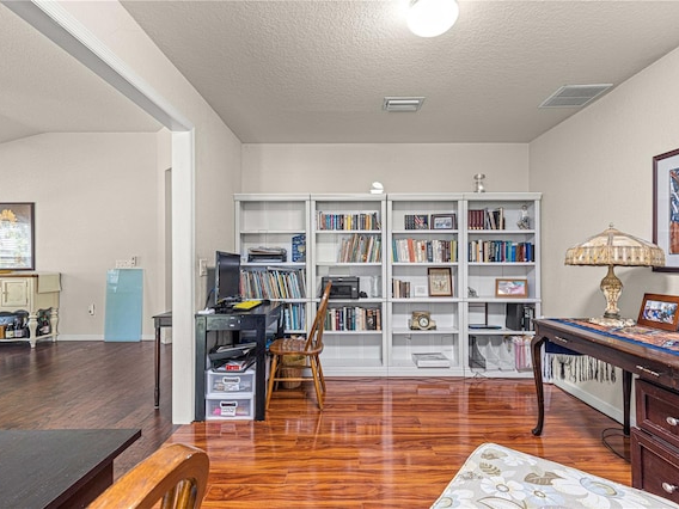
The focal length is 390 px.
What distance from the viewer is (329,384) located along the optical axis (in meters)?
3.65

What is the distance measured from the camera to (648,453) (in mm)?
1703

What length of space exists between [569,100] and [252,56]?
2.41 m

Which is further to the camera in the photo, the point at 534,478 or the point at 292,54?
the point at 292,54

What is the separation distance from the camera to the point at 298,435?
2.57 metres

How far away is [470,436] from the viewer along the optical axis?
2.52 m

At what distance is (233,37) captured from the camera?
220 cm

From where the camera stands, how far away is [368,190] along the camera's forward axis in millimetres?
4152

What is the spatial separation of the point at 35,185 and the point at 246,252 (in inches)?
153

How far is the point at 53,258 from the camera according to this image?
5.65 m

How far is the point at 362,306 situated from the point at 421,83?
2.25 metres

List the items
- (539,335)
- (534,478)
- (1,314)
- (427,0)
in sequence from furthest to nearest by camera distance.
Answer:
(1,314), (539,335), (427,0), (534,478)

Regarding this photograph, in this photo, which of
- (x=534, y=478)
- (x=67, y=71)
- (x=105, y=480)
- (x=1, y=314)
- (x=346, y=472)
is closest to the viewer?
(x=105, y=480)

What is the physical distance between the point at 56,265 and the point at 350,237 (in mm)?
4494

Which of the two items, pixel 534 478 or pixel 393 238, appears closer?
pixel 534 478

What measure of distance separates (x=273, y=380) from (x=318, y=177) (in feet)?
7.03

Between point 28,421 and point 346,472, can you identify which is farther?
point 28,421

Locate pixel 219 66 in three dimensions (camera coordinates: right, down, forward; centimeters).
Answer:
(-77, -121, 252)

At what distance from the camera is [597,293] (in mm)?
2984

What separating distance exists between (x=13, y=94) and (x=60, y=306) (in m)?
2.87

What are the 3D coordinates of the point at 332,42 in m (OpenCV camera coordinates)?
(-0.04, -1.21, 2.23)

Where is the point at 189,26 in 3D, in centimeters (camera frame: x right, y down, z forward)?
(-80, -122, 210)

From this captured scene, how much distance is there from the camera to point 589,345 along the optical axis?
2.06 meters
